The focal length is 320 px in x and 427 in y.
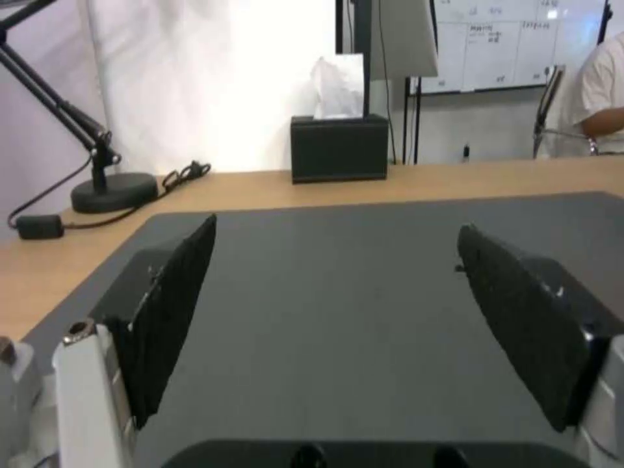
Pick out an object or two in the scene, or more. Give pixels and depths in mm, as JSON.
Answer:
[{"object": "mat", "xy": [337, 292], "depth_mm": 343}]

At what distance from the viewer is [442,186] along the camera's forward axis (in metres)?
0.641

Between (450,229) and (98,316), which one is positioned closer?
(98,316)

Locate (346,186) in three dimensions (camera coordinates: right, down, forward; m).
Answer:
(0.073, -0.078, 0.670)

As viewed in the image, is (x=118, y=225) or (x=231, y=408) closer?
(x=231, y=408)

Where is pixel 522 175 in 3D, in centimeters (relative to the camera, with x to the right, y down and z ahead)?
(45.6, -9.6, 67.9)

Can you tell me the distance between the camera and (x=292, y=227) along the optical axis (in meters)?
0.493

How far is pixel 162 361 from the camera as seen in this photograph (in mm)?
90

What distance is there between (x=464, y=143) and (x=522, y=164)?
97.02 inches

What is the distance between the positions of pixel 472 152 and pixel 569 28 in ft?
3.420

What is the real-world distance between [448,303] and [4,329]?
0.437 m

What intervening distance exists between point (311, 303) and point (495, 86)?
3.085 m

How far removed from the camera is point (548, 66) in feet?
8.998

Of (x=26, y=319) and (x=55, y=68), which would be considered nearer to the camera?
(x=26, y=319)

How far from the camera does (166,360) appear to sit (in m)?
0.092

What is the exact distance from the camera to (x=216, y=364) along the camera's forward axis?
261mm

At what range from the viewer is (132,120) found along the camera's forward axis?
75.5 centimetres

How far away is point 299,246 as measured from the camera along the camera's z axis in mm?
438
